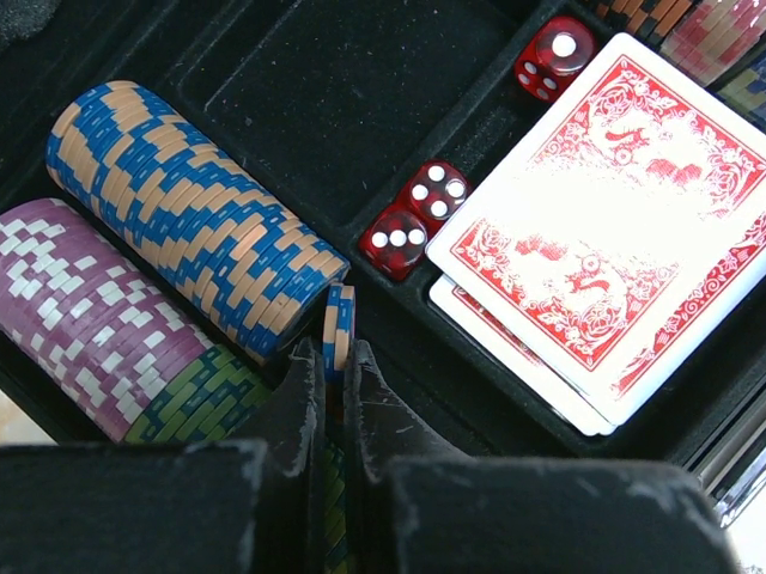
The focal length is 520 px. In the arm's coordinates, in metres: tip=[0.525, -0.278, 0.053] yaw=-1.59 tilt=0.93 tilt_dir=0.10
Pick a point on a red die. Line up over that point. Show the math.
Red die: at (555, 56)
Going straight down, the gripper lands at: (337, 353)
Error right in the picture ≈ 0.064 m
Error up in the picture ≈ 0.086 m
Picture right, in the arm's axes = (cos(yaw), sin(yaw)) = (cos(-1.59), sin(-1.59)) = (-0.019, -1.000)
Picture up, in the arm's axes = (-sin(yaw), cos(yaw)) = (1.000, -0.019)
Move = error right · picture right + error up · picture up = 0.064 · (-0.019, -1.000) + 0.086 · (1.000, -0.019) = (0.085, -0.066) m
New position = tip + move = (0.525, -0.278) + (0.085, -0.066) = (0.610, -0.344) m
Distance to move = √(0.085² + (-0.066)²) = 0.108 m
Lined up to begin with (within 0.02 m)? 0.108 ≥ 0.02, so no
